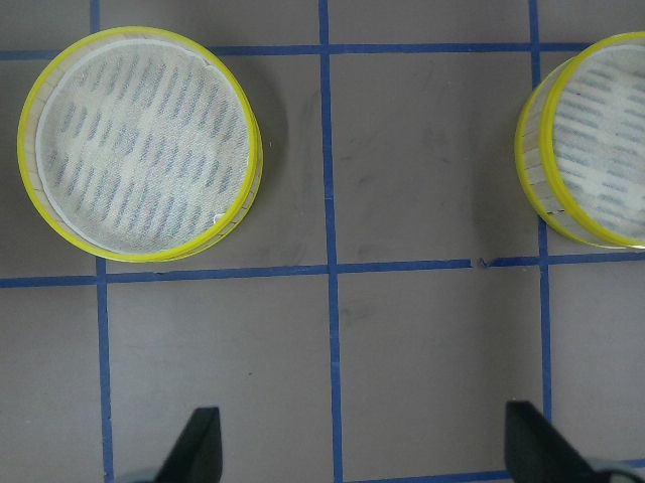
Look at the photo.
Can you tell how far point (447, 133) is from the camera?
51.3 centimeters
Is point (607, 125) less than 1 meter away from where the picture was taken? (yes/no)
Yes
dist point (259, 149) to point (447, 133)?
20.7 centimeters
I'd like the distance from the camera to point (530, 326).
52.1 centimeters
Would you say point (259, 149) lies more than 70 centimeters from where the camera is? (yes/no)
No
